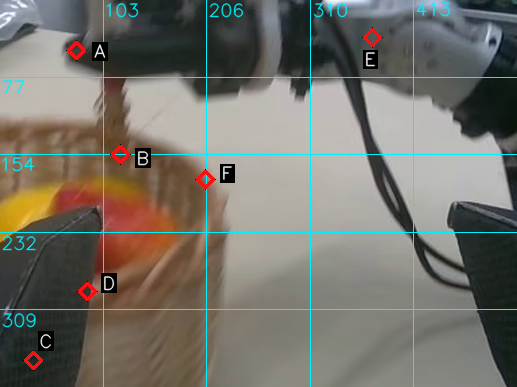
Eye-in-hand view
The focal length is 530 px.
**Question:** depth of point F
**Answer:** Approximately 266 mm.

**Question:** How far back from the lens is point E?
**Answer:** Approximately 323 mm.

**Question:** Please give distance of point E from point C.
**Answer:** Best guess: 298 mm.

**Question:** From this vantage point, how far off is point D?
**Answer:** Approximately 90 mm.

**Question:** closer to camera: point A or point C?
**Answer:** Point C is nearer.

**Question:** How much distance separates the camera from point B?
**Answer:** Point B sits about 307 mm away.

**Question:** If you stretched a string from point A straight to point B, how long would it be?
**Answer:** 69 mm

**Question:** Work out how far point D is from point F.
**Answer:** About 177 mm.

